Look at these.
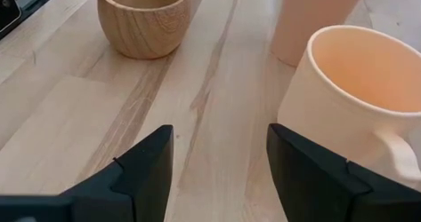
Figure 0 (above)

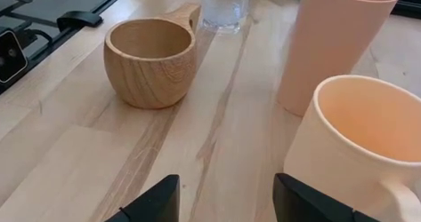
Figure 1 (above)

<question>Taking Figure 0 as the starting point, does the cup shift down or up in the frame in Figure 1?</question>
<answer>down</answer>
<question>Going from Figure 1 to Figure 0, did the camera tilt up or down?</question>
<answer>down</answer>
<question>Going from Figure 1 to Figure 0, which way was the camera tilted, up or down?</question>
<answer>down</answer>
